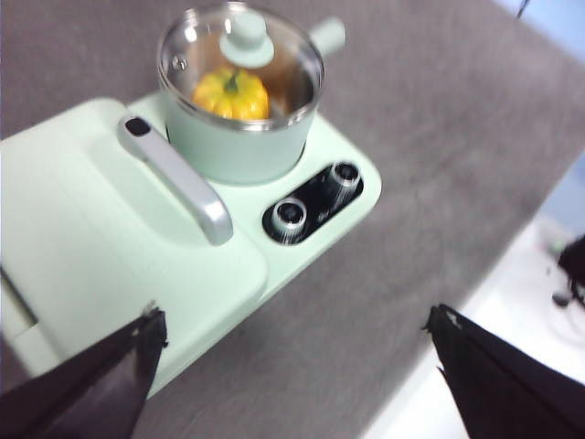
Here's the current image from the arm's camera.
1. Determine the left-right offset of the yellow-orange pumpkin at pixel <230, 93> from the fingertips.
6.9 cm left
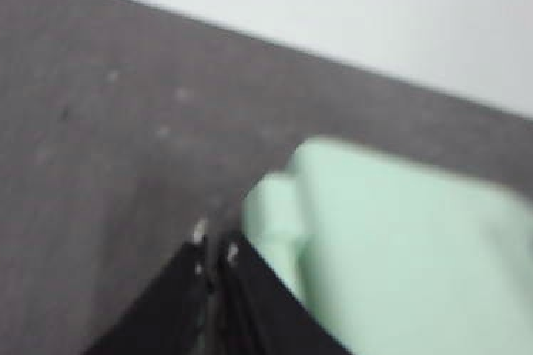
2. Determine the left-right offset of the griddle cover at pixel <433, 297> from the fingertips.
9.7 cm right
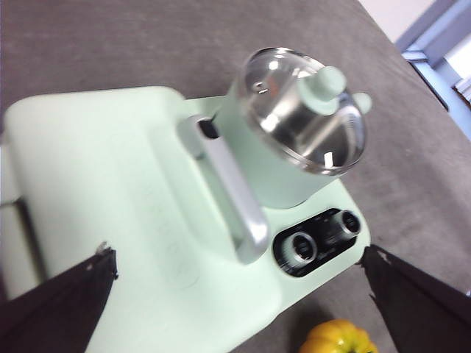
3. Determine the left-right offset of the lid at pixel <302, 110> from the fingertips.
5.8 cm right
